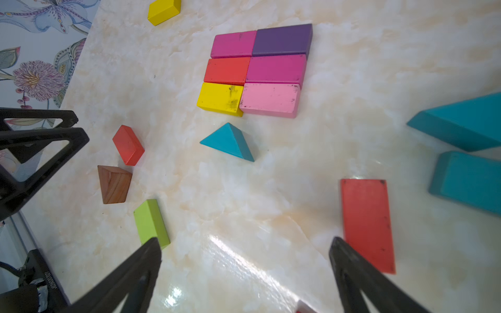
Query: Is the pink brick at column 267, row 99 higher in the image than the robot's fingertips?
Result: yes
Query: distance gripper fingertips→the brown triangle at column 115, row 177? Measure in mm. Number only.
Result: 243
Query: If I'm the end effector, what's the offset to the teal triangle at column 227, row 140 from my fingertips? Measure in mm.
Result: left: 19 / up: 17 / forward: 99
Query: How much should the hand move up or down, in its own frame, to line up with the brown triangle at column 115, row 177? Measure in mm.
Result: down: 58
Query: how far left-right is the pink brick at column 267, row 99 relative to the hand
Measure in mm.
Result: right: 22
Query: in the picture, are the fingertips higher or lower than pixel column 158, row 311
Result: higher
